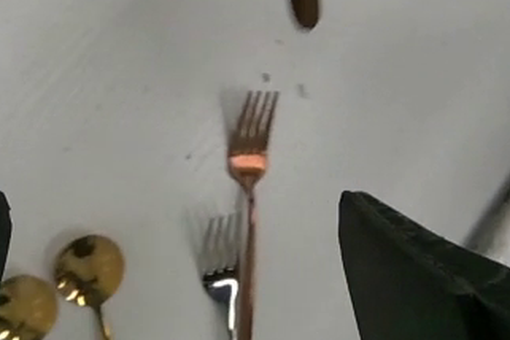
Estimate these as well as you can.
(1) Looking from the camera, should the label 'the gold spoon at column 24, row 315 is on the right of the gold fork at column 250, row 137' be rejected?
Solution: Yes
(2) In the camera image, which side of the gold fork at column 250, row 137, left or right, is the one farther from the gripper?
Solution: Right
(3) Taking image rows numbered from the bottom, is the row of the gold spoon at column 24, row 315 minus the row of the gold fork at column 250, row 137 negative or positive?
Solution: Negative
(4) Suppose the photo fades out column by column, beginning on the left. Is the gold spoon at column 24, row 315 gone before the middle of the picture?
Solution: Yes
